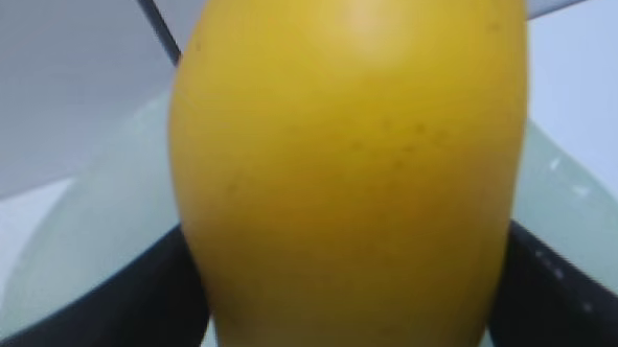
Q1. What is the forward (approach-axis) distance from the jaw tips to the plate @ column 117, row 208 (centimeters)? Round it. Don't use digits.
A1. seven centimetres

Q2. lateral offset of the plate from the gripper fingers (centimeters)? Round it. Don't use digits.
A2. eight centimetres left

